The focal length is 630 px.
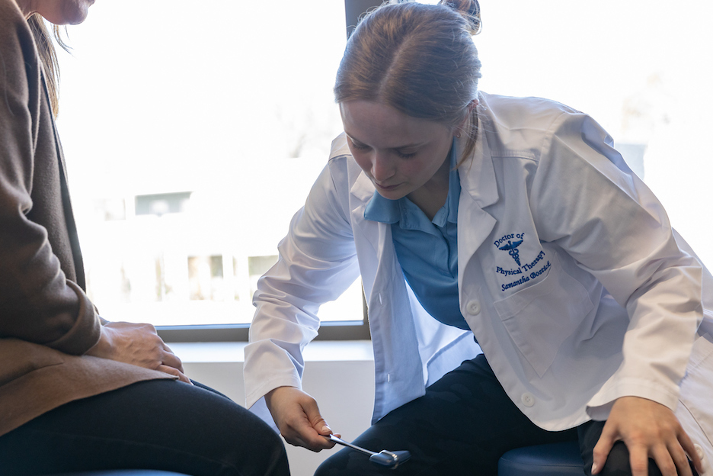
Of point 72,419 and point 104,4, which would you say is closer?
point 72,419

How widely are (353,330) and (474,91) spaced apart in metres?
0.92

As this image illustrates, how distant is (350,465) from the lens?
105 centimetres

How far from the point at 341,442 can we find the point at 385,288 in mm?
284

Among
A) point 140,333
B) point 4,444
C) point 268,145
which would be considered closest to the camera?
point 4,444

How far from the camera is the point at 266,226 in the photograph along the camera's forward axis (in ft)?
6.03

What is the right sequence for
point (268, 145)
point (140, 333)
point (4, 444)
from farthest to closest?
point (268, 145), point (140, 333), point (4, 444)

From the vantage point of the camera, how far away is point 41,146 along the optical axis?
0.84m

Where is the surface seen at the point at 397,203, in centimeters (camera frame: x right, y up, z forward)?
(7, 6, 112)

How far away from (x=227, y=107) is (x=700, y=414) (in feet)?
4.71

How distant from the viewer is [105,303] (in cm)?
204

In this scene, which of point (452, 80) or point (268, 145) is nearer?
point (452, 80)

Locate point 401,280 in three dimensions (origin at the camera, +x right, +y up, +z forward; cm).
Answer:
(8, -8, 116)

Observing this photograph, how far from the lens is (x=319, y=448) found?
0.99 metres

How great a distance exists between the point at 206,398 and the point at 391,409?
0.40 m

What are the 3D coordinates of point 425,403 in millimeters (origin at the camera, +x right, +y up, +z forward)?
(123, -295, 1129)

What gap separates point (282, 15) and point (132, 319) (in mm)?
1036

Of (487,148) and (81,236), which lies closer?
(487,148)

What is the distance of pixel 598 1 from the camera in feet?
4.99

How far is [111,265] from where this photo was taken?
201 centimetres

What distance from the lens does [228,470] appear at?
846mm

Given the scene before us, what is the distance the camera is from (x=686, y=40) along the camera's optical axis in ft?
4.83

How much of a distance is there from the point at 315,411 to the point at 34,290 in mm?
485
